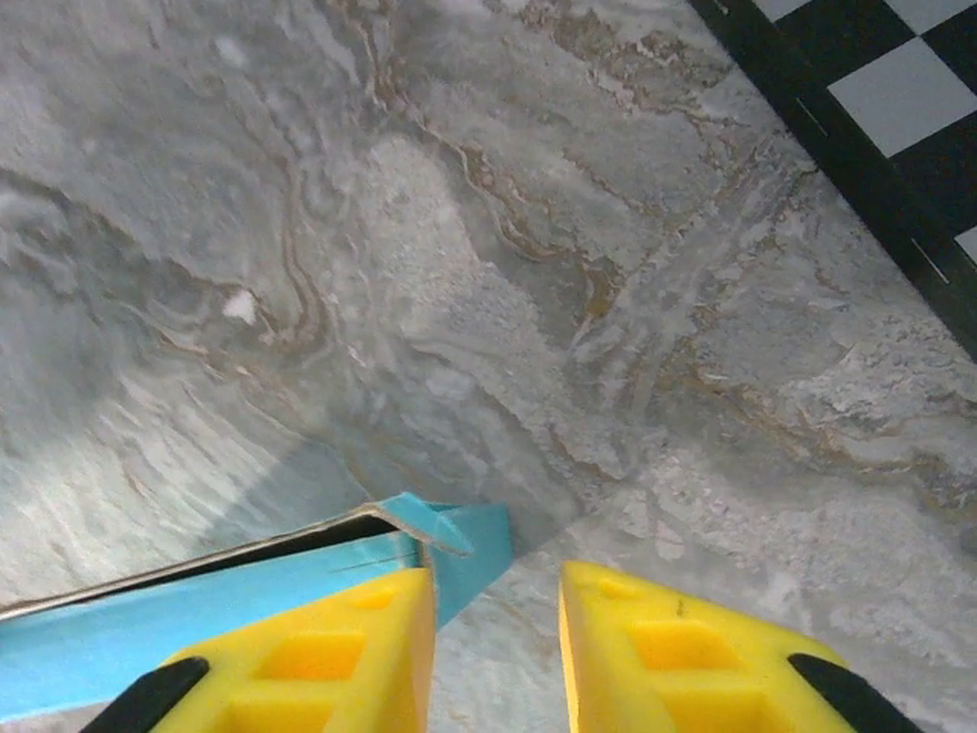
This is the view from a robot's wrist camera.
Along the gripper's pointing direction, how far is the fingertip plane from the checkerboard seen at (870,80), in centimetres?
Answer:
about 19.8 centimetres
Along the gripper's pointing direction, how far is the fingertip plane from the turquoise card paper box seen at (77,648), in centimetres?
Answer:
about 4.4 centimetres
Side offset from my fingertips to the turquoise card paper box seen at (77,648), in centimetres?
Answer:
11.4 centimetres to the left
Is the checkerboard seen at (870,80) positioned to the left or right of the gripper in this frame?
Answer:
right
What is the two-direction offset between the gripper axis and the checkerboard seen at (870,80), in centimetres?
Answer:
15.5 centimetres to the right and 7.5 centimetres up
